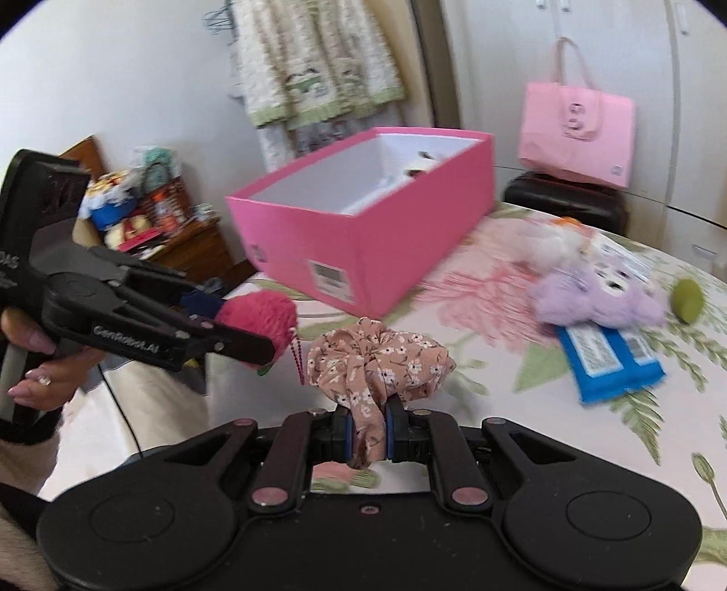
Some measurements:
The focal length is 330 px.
Depth order question: does the surface at [593, 187] come after the surface at [504, 176] going away from the camera? Write 1 for yes and 0 for no.
Answer: 0
Which is further into the scene, the surface at [346, 340] or the surface at [202, 227]?
Answer: the surface at [202, 227]
Quick one: depth of the surface at [239, 366]? No need to be exact.
Answer: 12 inches
how far is the surface at [202, 227] from the surface at [593, 187] in real life
No need to be exact.
Answer: 51 inches
What distance separates the surface at [207, 59] from the camera? No need to be exact.
Answer: 41 inches
Estimate how far from the lens the surface at [396, 41] is. No need to be exact.
Answer: 37 inches
